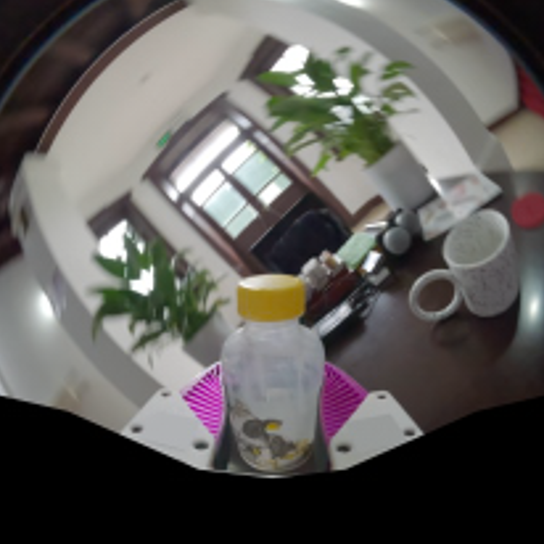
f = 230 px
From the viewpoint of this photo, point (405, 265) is 0.38 m away.
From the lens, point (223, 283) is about 3.58 m away.
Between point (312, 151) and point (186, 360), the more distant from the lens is point (312, 151).
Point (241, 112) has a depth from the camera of 2.83 m.
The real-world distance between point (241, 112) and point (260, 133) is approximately 0.47 m.
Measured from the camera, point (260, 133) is 2.93 m away.
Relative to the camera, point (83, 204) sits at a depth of 2.55 m.
